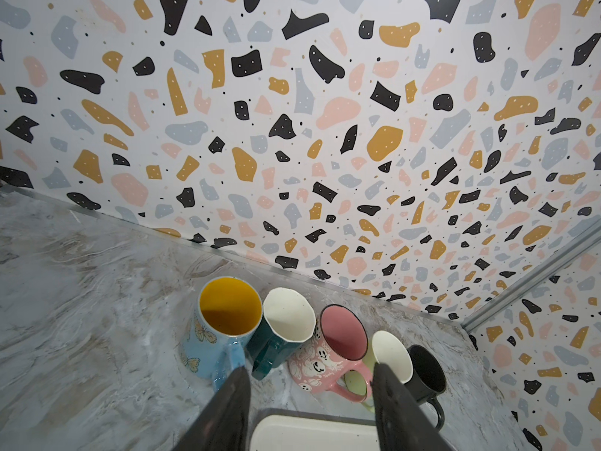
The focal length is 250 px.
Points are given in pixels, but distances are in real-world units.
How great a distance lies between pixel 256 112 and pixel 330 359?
0.37 m

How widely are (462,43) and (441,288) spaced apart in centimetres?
56.8

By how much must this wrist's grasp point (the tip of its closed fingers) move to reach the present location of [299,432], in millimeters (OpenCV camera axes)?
(-5, 226, 264)

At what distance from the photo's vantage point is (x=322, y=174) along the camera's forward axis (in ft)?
1.59

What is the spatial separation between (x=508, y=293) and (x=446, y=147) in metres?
0.55

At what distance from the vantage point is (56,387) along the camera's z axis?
28.9cm

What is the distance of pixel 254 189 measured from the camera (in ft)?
1.61

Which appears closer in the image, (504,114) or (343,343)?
(343,343)

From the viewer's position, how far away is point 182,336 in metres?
0.39

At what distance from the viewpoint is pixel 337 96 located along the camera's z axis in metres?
0.41

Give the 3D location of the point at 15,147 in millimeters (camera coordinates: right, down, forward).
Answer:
(-439, -112, 419)

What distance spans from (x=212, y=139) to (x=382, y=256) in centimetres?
45.3

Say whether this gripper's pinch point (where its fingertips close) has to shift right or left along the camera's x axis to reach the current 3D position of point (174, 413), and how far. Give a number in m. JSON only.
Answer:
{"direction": "left", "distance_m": 0.161}

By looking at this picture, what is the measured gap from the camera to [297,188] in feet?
1.64

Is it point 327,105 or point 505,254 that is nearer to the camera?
point 327,105

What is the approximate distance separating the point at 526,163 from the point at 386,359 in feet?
1.53

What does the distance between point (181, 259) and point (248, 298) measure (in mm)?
195

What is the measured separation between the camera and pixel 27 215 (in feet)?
1.36

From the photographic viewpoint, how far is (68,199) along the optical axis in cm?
47.6

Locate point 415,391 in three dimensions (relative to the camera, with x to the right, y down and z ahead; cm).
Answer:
(19.8, 26.6, 41.3)

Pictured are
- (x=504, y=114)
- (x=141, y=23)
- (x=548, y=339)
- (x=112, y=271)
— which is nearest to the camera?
(x=141, y=23)

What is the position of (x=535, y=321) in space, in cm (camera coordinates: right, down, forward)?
(66.4, 25.3, 67.0)

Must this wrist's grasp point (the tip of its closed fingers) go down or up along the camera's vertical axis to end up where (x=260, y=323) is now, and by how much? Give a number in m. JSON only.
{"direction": "down", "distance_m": 0.071}

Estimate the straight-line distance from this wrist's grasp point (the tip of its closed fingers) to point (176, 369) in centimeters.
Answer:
33.9

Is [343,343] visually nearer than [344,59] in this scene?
No

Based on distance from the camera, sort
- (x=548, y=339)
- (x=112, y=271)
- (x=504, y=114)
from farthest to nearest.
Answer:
(x=548, y=339), (x=504, y=114), (x=112, y=271)

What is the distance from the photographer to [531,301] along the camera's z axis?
695mm
